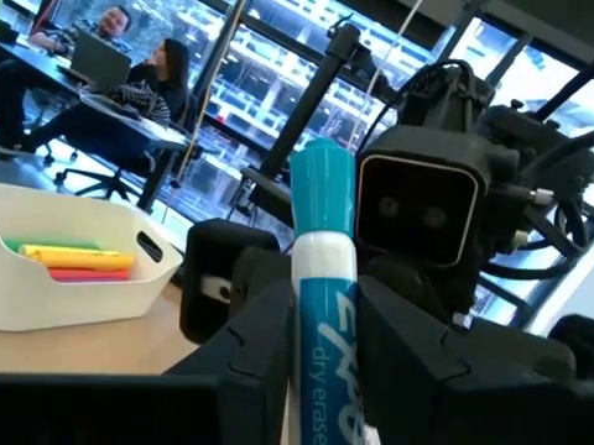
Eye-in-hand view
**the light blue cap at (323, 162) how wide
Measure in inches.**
0.6 inches

